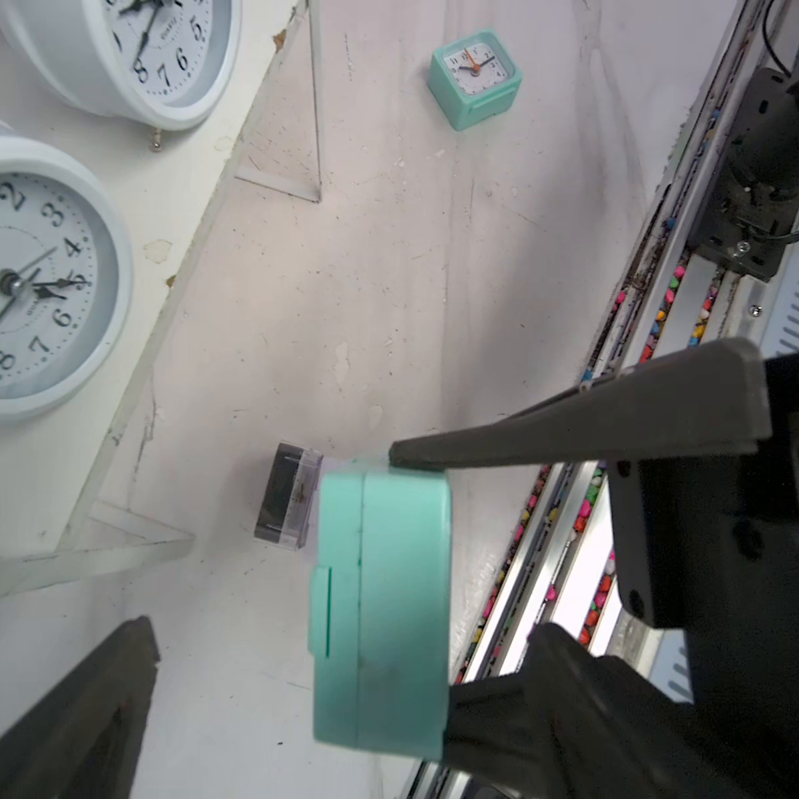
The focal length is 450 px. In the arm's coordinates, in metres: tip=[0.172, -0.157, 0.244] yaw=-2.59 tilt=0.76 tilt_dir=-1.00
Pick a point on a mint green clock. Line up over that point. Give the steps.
Mint green clock: at (382, 608)
Going straight down, the gripper lands at: (349, 643)
Gap right in the image ≈ 0.008 m
Gap up in the image ≈ 0.007 m
Image right, in the arm's axes = (cos(yaw), sin(yaw)) = (cos(-2.59), sin(-2.59)) = (-0.852, -0.524)
Image up, in the arm's axes = (-sin(yaw), cos(yaw)) = (0.524, -0.852)
Move = gap right × image right + gap up × image up = 0.008 × (-0.852, -0.524) + 0.007 × (0.524, -0.852) = (-0.003, -0.010) m
Goal = tip + move = (0.172, -0.157) + (-0.003, -0.010) = (0.169, -0.167) m
Distance to move = √((-0.003)² + (-0.010)²) = 0.010 m
Already lined up (within 0.02 m)? 0.010 < 0.02, so yes
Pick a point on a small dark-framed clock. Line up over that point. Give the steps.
Small dark-framed clock: at (289, 499)
Going straight down, the gripper lands at: (349, 643)
Gap right in the image ≈ -0.039 m
Gap up in the image ≈ 0.044 m
Image right, in the arm's axes = (cos(yaw), sin(yaw)) = (cos(-2.59), sin(-2.59)) = (-0.852, -0.524)
Image up, in the arm's axes = (-sin(yaw), cos(yaw)) = (0.524, -0.852)
Move = gap right × image right + gap up × image up = -0.039 × (-0.852, -0.524) + 0.044 × (0.524, -0.852) = (0.056, -0.017) m
Goal = tip + move = (0.172, -0.157) + (0.056, -0.017) = (0.228, -0.174) m
Distance to move = √(0.056² + (-0.017)²) = 0.059 m
Already lined up (within 0.02 m)? 0.059 ≥ 0.02, so no
